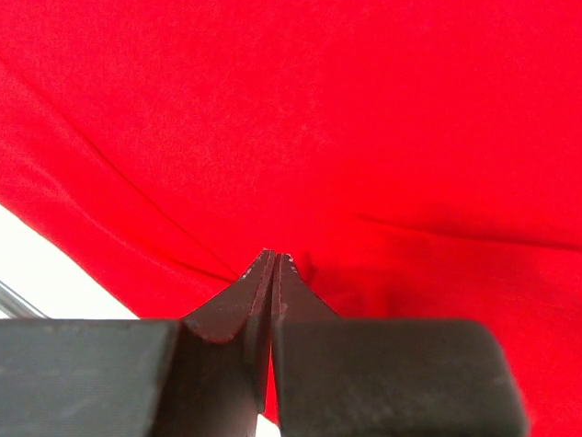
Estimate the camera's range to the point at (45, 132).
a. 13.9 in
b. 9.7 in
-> b
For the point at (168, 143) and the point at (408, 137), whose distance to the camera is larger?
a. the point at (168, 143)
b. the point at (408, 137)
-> a
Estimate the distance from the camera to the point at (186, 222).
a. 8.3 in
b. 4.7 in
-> a
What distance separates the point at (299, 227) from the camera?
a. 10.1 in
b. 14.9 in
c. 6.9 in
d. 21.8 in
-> c
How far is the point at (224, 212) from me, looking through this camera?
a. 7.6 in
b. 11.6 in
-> a
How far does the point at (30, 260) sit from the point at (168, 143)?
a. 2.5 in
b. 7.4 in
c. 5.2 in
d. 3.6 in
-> b
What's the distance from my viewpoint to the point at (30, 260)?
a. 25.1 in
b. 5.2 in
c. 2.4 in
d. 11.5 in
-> d
